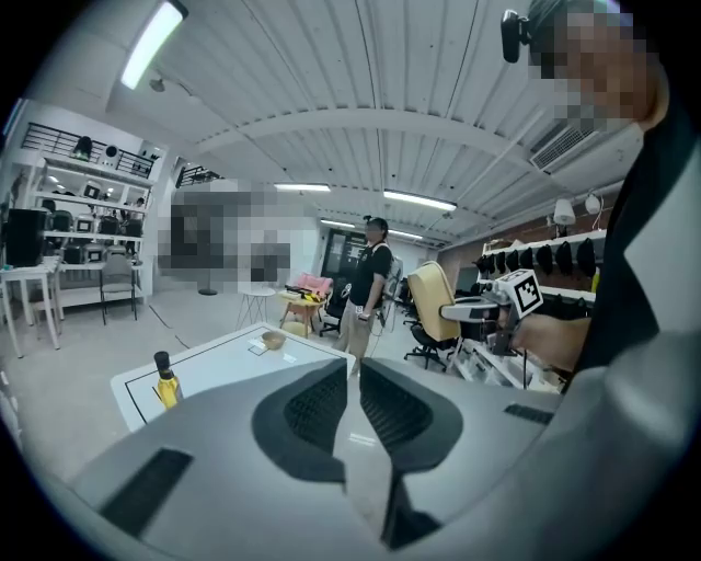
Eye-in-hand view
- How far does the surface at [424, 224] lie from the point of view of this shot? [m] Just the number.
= 4.565
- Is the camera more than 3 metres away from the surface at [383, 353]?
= no
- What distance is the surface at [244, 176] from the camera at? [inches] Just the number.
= 133.5
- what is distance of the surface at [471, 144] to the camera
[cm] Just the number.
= 116.8
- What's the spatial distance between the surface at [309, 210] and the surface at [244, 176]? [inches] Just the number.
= 79.4
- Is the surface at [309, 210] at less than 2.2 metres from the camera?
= no
